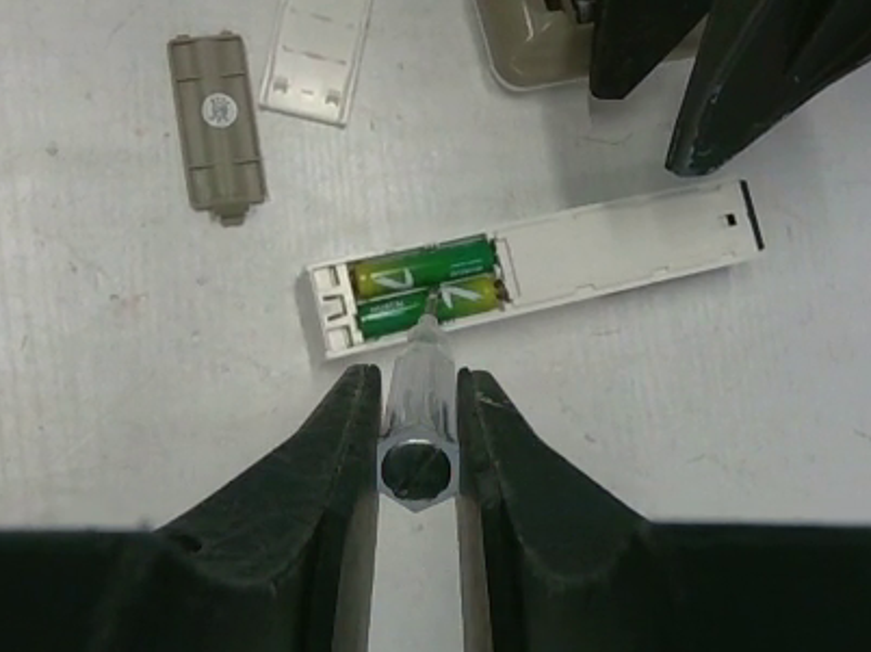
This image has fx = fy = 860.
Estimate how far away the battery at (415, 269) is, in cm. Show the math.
Actual size ≈ 4.4 cm
Edge pixels: (352, 283), (494, 252)
Apparent size = √((494 - 352)² + (283 - 252)²) = 145 px
Depth = focal length · actual size / apparent size = 860 · 4.4 / 145 = 26.1 cm
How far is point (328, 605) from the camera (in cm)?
6.7
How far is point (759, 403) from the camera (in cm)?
29.8
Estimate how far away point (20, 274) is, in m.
0.252
